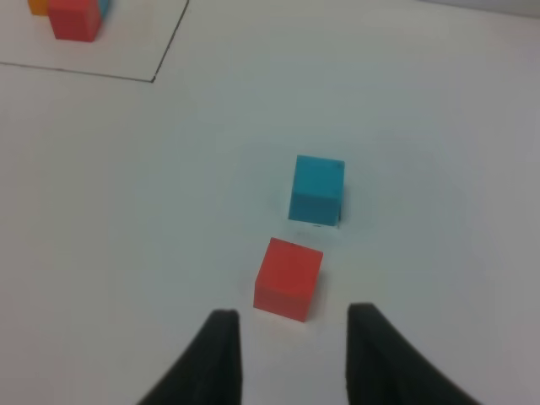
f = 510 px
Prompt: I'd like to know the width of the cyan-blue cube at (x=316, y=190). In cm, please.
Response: Roughly 4.2 cm.

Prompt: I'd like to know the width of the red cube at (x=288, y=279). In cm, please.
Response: Roughly 4.2 cm.

